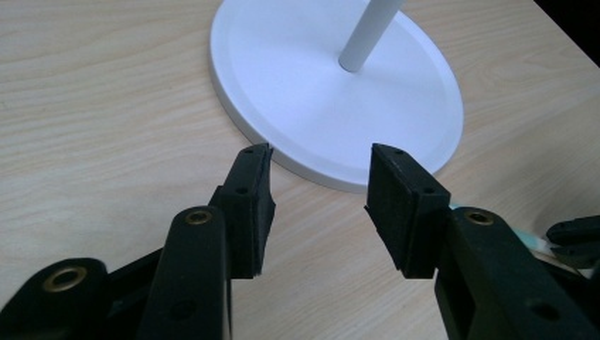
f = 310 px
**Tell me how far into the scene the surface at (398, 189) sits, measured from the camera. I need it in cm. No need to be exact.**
9 cm

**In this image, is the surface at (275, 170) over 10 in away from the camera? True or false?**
false

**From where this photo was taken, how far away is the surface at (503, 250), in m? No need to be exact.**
0.06 m

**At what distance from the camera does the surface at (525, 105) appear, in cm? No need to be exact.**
31 cm

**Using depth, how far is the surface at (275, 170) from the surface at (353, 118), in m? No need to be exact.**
0.07 m

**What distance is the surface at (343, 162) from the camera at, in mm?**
196 mm

